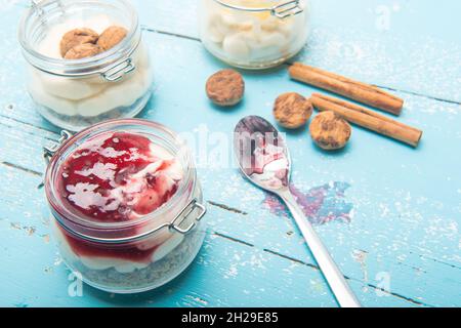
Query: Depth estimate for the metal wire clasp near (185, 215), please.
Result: Its depth is about 46.9cm.
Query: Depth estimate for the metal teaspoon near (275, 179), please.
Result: Its depth is about 51.8cm.
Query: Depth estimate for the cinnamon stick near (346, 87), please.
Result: Its depth is about 55.7cm.
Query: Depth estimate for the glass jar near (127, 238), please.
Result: Its depth is about 44.6cm.
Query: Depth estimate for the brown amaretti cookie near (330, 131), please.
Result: Its depth is about 52.9cm.
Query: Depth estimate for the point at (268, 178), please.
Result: Its depth is about 51.9cm.
